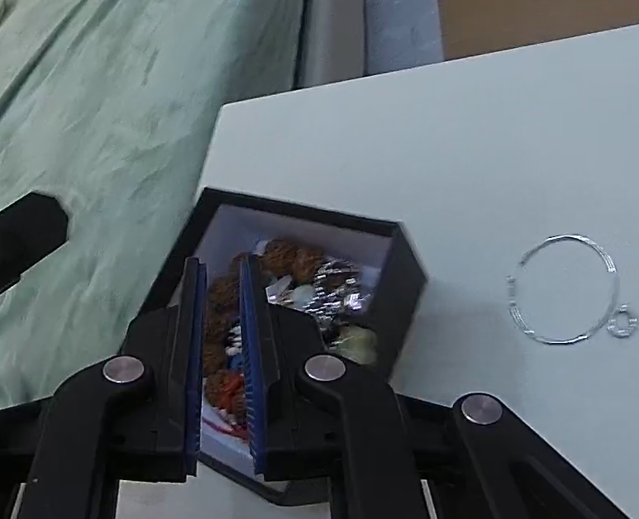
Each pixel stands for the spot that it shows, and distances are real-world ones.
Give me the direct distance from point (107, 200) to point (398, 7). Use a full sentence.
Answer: The straight-line distance between point (107, 200) and point (398, 7) is 84.4 cm.
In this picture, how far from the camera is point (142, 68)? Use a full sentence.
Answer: The camera sees point (142, 68) at a depth of 43.7 cm.
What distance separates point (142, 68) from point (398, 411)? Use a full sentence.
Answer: The vector from point (142, 68) to point (398, 411) has a length of 45.3 cm.
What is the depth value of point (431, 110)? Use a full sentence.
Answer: Relative to the camera, point (431, 110) sits at a depth of 28.5 cm.
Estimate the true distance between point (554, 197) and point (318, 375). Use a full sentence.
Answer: Between point (554, 197) and point (318, 375), the distance is 19.8 cm.
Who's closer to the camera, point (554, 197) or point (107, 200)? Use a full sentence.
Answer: Of point (107, 200) and point (554, 197), the one nearer the lens is point (554, 197).
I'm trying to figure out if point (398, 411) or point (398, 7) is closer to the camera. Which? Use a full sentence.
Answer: Of point (398, 411) and point (398, 7), the camera is closer to point (398, 411).
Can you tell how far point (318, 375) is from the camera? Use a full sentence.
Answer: The z-distance from the camera to point (318, 375) is 8.1 cm.
